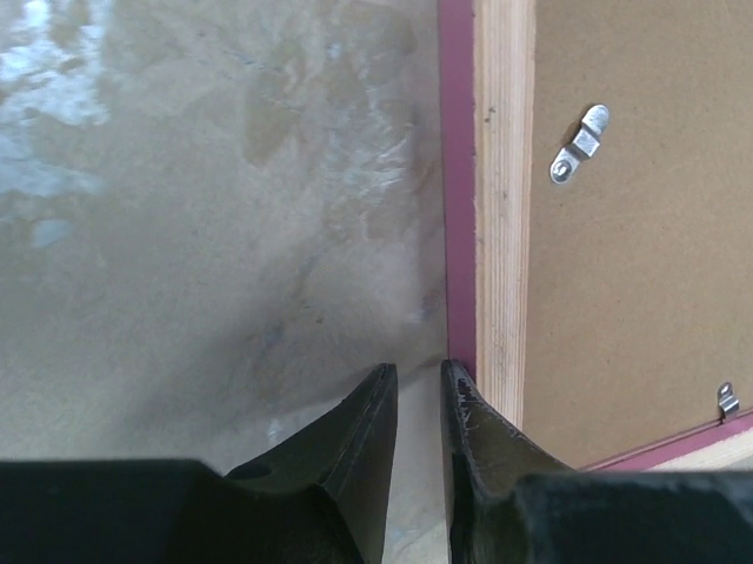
### Determine how far the end effector tips are from the wood strip at (495,343).
2.8 cm

### What advance is still needed to bring the fingertips level with the board at (734,257)?
5.6 cm

### Quick check: fingertips to the small metal clip at (579,152), along the approach axis, how far?
4.8 cm

### What lateral offset separates the small metal clip at (579,152) from the gripper's fingertips?
right by 4.7 cm

